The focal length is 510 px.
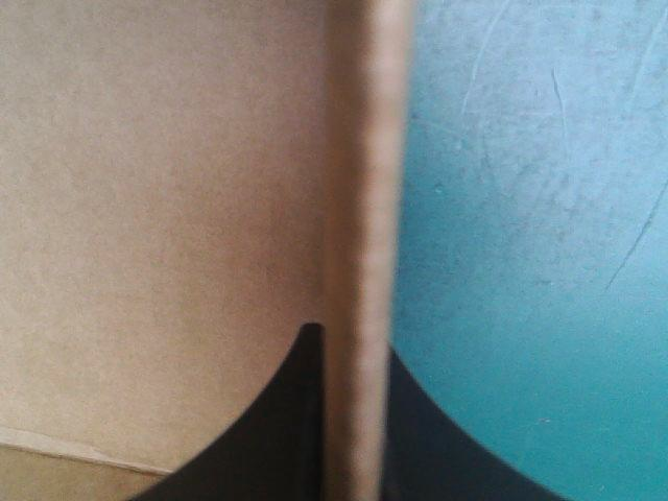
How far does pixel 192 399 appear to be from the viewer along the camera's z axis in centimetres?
19.9

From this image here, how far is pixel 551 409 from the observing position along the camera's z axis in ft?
0.626

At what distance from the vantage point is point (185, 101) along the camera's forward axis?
17.0cm

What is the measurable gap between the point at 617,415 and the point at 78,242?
20.3 cm

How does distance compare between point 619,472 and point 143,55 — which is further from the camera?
point 619,472

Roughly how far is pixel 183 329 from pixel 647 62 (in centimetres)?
17.6

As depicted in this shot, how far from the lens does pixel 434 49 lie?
163 millimetres

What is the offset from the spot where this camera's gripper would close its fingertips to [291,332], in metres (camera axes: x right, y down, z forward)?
(-0.016, 0.006, 0.065)

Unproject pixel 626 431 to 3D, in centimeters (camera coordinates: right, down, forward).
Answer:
(10.7, 7.5, 18.9)

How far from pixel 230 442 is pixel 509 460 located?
0.528 feet

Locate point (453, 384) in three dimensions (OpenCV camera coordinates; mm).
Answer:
(45, 59, 193)

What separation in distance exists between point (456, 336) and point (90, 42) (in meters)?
0.159

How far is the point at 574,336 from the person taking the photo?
18.2 centimetres

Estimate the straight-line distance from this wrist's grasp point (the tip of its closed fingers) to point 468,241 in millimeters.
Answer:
76

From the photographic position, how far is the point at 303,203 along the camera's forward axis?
0.572ft

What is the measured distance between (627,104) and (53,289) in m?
0.205

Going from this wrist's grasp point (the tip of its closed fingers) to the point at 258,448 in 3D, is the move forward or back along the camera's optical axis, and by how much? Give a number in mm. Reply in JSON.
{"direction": "back", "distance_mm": 51}

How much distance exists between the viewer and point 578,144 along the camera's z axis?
165 millimetres

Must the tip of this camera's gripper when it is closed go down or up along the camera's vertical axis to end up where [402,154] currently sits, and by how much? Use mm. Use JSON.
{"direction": "up", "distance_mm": 56}

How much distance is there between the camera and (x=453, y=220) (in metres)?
0.176

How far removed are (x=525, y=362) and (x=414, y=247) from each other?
0.059 metres

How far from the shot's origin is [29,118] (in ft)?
0.577

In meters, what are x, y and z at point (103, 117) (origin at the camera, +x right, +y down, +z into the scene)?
(-0.076, -0.036, 0.173)
